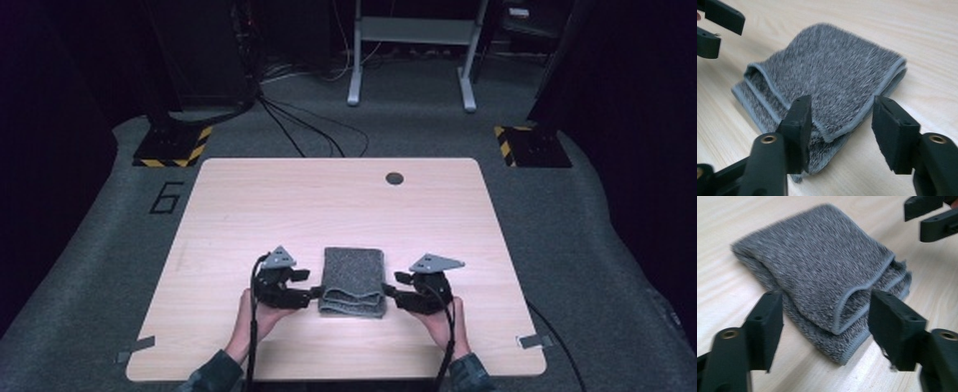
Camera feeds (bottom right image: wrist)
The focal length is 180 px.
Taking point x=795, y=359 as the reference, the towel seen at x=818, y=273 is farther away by 3.6 cm.
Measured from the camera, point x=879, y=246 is 23.0 cm away.
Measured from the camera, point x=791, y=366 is 14.3 cm away.
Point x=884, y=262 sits 21.7 cm from the camera.
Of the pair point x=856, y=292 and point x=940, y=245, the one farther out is point x=940, y=245.
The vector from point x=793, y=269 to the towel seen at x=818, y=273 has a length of 2.5 cm.
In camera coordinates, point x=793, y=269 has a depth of 17.6 cm.
